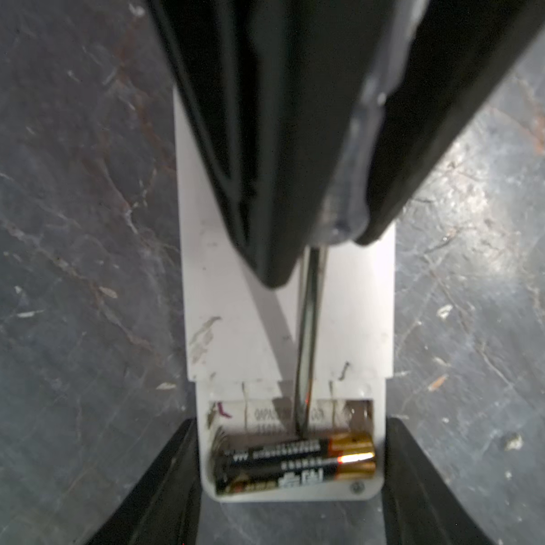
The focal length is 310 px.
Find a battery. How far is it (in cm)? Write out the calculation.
Location: (302, 462)
Opposite edges: (214, 471), (375, 453)
Size in pixels = √((375 − 214)² + (471 − 453)²) = 162 px
Actual size ≈ 4.5 cm
Distance from the camera = focal length × actual size ÷ size in pixels = 310 × 4.5 ÷ 162 = 8.6 cm
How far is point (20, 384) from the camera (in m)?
0.10
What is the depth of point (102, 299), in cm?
9.6
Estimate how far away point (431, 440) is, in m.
0.10
